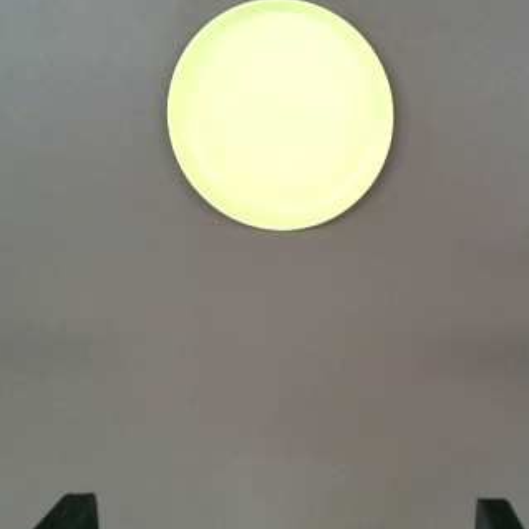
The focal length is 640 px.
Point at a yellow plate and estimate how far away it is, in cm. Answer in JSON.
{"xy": [282, 105], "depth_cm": 53.8}
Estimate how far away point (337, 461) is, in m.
0.633
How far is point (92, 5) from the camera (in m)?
0.521
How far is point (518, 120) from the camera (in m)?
0.546
